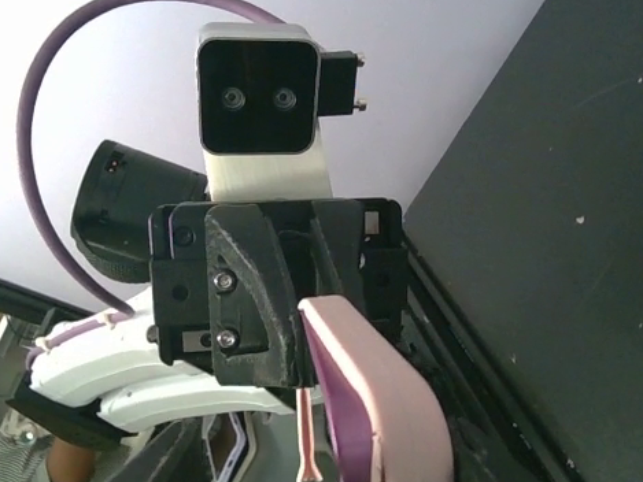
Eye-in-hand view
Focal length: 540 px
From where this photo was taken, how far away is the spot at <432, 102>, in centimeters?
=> 66.9 centimeters.
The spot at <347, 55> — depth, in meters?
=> 0.190 meters.
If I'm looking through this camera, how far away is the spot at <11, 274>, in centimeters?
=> 66.2 centimeters.
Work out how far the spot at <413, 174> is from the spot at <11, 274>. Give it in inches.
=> 20.8 inches.
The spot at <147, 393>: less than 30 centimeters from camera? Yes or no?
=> No.
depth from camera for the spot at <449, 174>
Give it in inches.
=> 23.6 inches.
